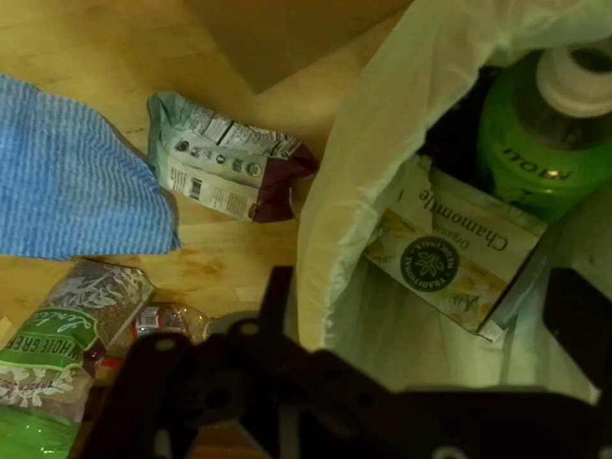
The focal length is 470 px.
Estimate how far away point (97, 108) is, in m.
0.407
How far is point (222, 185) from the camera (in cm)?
37.9
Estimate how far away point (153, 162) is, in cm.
39.3
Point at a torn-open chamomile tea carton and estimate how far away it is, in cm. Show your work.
Location: (452, 241)
Edge pixels: (427, 301), (486, 194)
Size in the image = sqrt((486 - 427)^2 + (301 - 194)^2) = 122 px
Actual size: about 6.6 cm
Depth = focal length * actual size / size in the image = 470 * 6.6 / 122 = 25.4 cm
